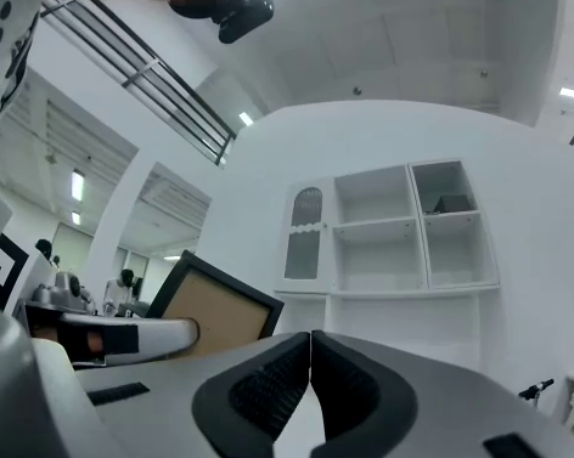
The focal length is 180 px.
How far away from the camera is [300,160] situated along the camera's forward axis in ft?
5.34

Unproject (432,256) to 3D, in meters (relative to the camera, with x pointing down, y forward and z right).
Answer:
(0.134, 0.749, 0.726)

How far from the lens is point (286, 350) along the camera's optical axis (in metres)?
0.08

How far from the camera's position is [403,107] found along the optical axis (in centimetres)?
130.3

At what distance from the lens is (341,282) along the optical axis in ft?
2.93

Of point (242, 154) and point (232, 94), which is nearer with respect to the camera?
point (242, 154)

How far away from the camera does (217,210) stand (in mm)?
2050

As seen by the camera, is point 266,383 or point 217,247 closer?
point 266,383

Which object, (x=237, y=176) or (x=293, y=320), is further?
(x=237, y=176)

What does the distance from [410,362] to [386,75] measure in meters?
4.34

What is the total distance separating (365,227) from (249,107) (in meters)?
4.01

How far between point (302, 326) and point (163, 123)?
239.3 centimetres

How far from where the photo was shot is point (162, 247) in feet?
16.54

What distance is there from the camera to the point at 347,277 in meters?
0.96

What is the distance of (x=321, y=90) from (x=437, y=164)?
363.8cm

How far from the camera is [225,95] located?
3214mm

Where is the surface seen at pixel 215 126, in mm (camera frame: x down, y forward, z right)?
(-1574, 2628, -1119)

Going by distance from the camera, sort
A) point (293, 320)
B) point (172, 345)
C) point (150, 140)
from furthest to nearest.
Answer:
point (150, 140)
point (293, 320)
point (172, 345)

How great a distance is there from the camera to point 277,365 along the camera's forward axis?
0.07m

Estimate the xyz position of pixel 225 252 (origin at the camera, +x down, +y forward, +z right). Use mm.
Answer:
(205, 1647, -560)

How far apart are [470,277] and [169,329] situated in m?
1.08

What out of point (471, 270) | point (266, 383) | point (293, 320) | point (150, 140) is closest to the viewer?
point (266, 383)

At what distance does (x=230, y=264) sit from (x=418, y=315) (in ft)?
4.60
